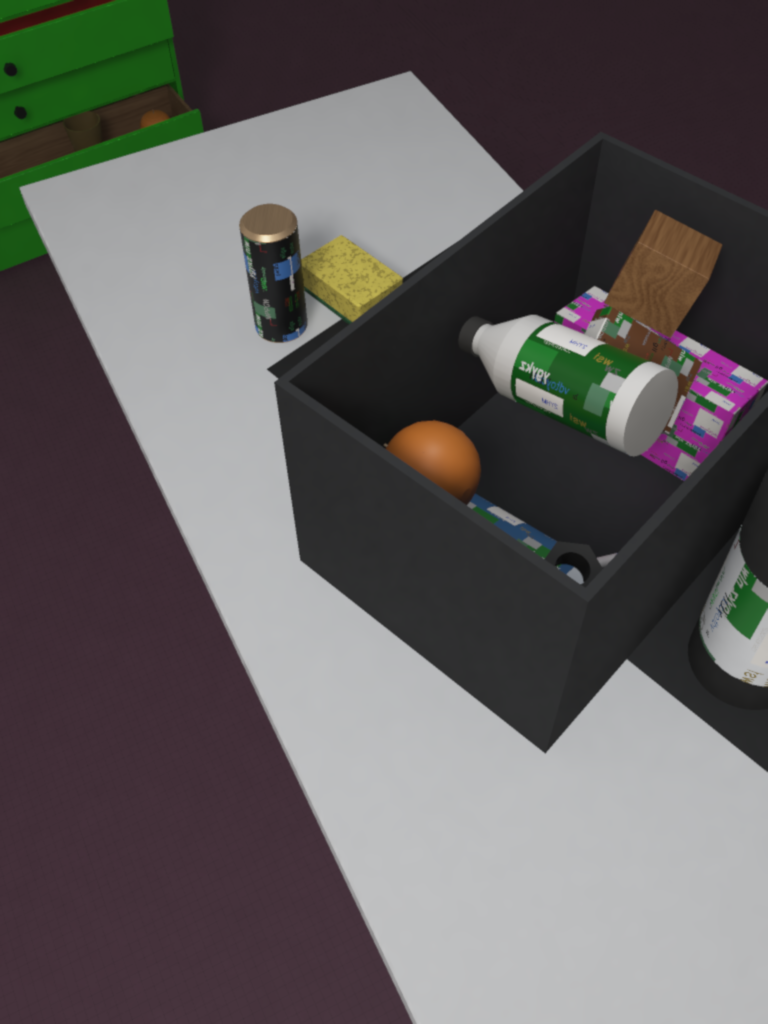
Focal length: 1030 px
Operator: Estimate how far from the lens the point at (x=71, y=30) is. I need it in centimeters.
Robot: 221 cm
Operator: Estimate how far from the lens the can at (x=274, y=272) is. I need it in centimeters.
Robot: 95 cm
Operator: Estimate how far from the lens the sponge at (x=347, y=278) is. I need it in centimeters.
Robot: 103 cm
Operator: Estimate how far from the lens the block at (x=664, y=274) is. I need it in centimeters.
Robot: 78 cm
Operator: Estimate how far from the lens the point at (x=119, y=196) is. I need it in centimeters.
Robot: 117 cm
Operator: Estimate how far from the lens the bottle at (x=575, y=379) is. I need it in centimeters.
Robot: 74 cm
